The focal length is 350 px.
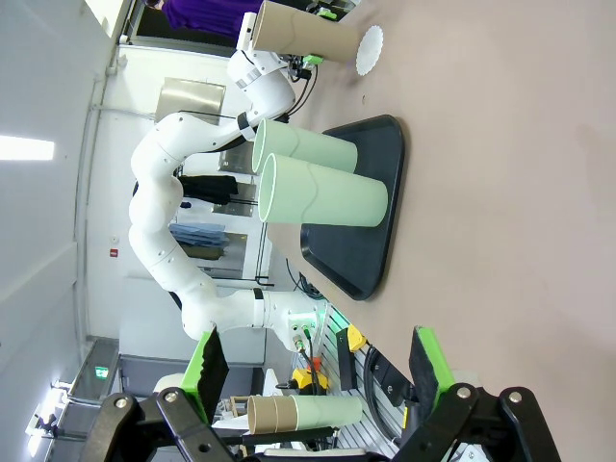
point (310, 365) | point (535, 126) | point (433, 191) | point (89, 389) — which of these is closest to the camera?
point (535, 126)

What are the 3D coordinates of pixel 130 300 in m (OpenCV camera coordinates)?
(-2.369, 0.784, 4.120)

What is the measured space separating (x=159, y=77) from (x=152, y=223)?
394.7 cm

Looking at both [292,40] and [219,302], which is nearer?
[292,40]

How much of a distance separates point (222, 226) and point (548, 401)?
421.5 centimetres

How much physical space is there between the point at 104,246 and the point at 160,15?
323.8 centimetres

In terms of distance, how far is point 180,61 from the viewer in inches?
150.19

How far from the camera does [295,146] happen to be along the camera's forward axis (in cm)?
50.0

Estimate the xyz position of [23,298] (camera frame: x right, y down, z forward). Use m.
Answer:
(-2.571, 0.517, 2.330)

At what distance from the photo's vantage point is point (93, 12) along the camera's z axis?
2.645 metres

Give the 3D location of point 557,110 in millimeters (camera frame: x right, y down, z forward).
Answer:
(197, -104, 215)

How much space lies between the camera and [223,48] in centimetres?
395.7

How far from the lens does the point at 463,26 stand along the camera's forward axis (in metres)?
0.318

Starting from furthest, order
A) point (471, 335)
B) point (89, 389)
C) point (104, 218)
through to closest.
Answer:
point (104, 218)
point (89, 389)
point (471, 335)

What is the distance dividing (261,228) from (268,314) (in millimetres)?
3486

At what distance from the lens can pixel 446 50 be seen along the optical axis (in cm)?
35.0

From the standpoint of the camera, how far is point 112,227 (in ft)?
12.907

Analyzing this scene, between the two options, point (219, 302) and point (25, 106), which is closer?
point (219, 302)

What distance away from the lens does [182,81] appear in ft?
12.583

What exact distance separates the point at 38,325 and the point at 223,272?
2.389 meters

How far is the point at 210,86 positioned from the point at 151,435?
4.479 meters

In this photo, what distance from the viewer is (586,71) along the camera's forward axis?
7.20 inches

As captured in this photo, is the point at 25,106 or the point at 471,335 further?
the point at 25,106
